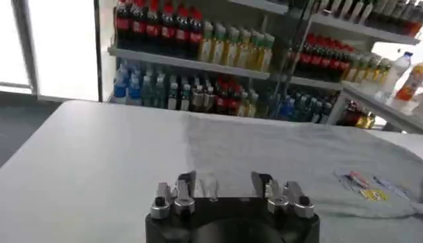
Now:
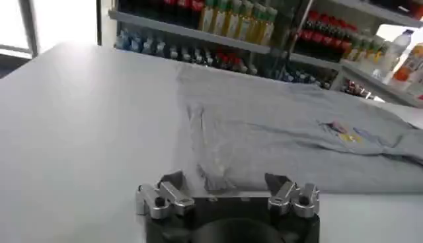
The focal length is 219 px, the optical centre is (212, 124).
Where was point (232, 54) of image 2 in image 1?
[232, 80]
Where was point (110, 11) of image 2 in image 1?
[109, 48]
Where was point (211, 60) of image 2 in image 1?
[211, 88]
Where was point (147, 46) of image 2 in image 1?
[147, 80]
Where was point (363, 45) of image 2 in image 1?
[361, 65]
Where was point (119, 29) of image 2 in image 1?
[118, 63]
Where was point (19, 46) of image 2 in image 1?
[19, 82]
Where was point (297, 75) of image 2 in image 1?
[298, 97]
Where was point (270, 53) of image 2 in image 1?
[270, 78]
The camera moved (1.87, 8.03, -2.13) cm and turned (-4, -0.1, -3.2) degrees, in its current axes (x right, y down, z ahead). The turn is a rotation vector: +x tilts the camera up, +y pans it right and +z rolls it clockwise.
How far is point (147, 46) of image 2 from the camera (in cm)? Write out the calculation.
Match in image 1: (147, 80)
Lens distortion: small
Corrected for the turn = (147, 80) rotated by (4, 0.1, 3.2) degrees = (149, 60)
Shift in y = 60 - 46 = 14 px
Pixels from centre = 60 - 124 = -64 px
Depth = (focal length · move down - pixels from centre · move ahead) / shift = (219 · 8.03 - (-64) · (-2.13)) / 14 = (1758.57 - 136.32) / 14 = 1622.25 / 14 = 115.9 cm
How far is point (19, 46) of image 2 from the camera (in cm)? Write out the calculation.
Match in image 1: (19, 82)
Lens distortion: small
Corrected for the turn = (19, 82) rotated by (4, 0.1, 3.2) degrees = (19, 55)
Shift in y = 55 - 46 = 9 px, too small to triangulate
Depth ≈ 165.1 cm
